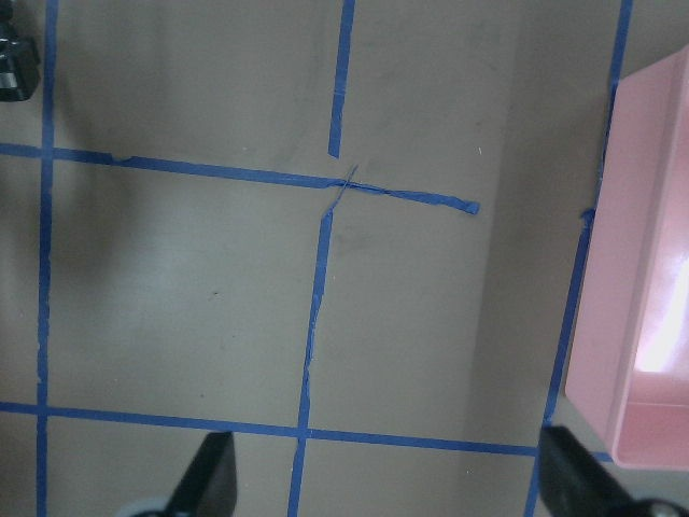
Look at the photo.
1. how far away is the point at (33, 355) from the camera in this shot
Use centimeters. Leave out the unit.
45.8
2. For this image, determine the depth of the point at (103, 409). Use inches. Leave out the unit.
18.5
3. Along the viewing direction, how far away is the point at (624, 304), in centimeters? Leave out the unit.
38.6
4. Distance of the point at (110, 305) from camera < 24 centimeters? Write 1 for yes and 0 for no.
0
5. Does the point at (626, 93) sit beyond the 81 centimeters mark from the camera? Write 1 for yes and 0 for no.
0
